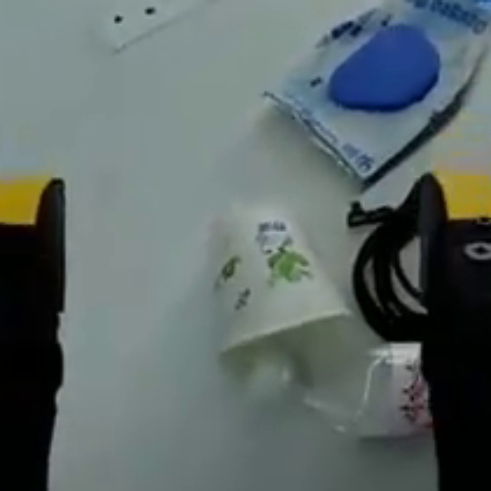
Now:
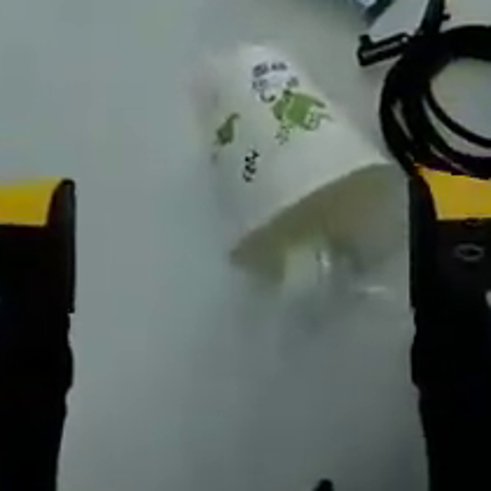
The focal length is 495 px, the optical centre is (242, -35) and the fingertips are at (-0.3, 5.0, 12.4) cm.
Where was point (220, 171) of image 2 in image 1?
[219, 297]
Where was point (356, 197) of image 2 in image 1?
[319, 336]
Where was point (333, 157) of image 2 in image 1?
[307, 305]
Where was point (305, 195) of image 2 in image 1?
[281, 328]
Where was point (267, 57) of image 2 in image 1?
[271, 218]
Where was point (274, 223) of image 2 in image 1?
[255, 343]
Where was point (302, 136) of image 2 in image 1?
[286, 286]
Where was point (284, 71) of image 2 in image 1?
[282, 231]
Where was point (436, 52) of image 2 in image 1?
[408, 230]
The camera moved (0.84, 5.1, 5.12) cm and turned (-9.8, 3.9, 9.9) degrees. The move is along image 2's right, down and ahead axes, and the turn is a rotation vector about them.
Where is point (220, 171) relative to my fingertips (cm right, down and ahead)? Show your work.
In image 1: (219, 297)
Lens distortion: too large to triangulate
Estimated depth: about 18.8 cm
Right of the camera: about -0.9 cm
Down from the camera: about 8.3 cm
Offset = (right, down, depth) - fingertips = (-0.9, 8.3, 18.8) - (-0.3, 5.0, 12.4) = (-0.6, 3.3, 6.4) cm
If I closed now, would that point be between the fingertips? no
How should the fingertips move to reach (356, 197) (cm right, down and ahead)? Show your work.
In image 1: (319, 336)
Lens distortion: too large to triangulate
Estimated depth: about 17.0 cm
Right of the camera: about 4.3 cm
Down from the camera: about 8.9 cm
Offset = (right, down, depth) - fingertips = (4.3, 8.9, 17.0) - (-0.3, 5.0, 12.4) = (4.6, 3.9, 4.6) cm
If I closed now, would that point be between the fingertips? no
